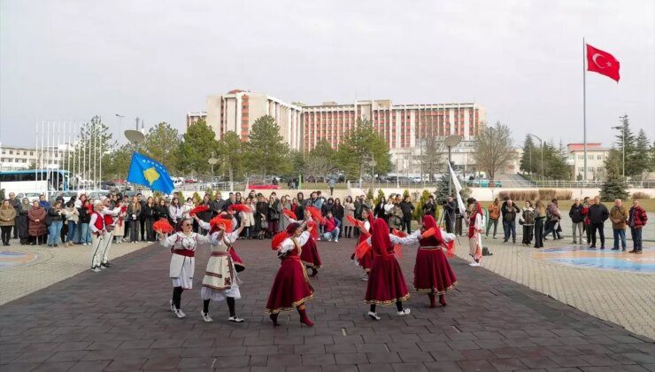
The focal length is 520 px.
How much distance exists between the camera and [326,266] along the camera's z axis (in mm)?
14047

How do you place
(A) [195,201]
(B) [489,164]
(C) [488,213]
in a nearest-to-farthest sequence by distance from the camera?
(C) [488,213]
(A) [195,201]
(B) [489,164]

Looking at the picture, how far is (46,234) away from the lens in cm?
1920

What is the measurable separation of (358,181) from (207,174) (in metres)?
17.4

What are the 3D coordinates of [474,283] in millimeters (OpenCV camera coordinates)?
(3223, 2139, 11398)

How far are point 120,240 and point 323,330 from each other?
15.2 m

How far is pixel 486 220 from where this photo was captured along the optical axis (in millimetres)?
24281

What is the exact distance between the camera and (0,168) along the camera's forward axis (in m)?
79.7

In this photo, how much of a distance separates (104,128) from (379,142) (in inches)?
1180

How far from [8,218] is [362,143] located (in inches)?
1749

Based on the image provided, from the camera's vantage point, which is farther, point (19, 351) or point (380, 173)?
point (380, 173)

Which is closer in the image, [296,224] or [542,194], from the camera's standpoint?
[296,224]

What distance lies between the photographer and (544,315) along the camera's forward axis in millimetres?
8383

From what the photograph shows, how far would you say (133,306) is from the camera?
29.7 feet

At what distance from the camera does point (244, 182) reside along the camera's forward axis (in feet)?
177

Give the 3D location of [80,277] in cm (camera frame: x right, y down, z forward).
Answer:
(-571, 211, 1203)

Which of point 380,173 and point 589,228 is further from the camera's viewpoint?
point 380,173

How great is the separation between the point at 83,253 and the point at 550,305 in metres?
13.8

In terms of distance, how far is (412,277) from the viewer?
12.2 metres

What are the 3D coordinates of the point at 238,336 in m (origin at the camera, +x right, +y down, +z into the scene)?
(-1.23, 2.08, 7.21)

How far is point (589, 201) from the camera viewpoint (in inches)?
746

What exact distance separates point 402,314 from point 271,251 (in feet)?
29.8

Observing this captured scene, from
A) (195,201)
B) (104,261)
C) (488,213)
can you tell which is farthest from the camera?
(195,201)
